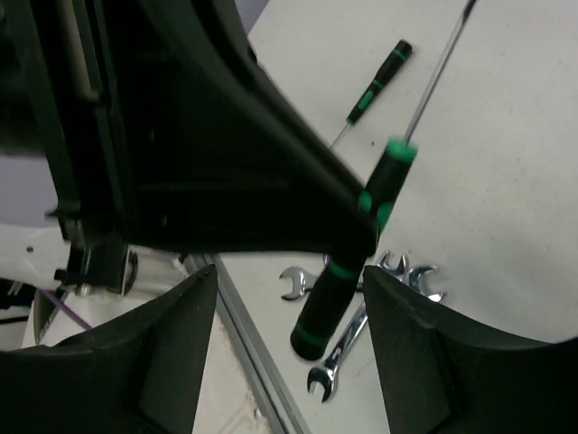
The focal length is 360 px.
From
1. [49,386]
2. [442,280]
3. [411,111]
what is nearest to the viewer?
[49,386]

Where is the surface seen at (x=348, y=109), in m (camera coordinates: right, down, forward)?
(0.062, -0.125, 0.406)

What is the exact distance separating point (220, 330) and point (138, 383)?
1.279 feet

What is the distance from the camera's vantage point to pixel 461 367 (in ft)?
0.21

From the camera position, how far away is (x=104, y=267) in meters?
0.41

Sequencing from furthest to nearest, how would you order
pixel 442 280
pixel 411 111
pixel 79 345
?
pixel 411 111
pixel 442 280
pixel 79 345

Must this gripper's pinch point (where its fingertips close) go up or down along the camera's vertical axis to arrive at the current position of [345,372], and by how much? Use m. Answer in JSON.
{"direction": "down", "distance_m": 0.116}

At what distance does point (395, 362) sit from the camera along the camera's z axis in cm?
10.4

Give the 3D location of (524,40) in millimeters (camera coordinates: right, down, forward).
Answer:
(194, -150, 295)

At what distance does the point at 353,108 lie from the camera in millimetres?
401

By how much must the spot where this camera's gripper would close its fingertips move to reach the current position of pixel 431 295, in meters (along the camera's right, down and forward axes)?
(0.115, 0.039, 0.141)

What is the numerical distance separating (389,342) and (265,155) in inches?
2.77

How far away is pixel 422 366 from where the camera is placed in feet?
0.27

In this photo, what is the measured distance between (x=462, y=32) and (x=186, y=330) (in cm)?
36.7

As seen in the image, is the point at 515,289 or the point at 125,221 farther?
the point at 515,289

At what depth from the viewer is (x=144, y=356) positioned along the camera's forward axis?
77 mm

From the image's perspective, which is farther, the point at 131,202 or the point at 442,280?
the point at 442,280

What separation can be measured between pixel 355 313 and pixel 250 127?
25.6 centimetres

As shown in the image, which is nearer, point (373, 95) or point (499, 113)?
point (499, 113)

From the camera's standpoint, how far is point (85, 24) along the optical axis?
99mm

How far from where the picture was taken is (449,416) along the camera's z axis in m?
0.07

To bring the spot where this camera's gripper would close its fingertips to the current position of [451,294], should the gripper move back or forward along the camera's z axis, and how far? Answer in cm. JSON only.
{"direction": "forward", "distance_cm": 13.2}

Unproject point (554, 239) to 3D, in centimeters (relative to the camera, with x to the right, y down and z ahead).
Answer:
(18.2, 1.4, 24.5)

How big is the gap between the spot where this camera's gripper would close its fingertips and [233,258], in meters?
0.34

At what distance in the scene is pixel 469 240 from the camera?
282mm

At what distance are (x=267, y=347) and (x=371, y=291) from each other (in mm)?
288
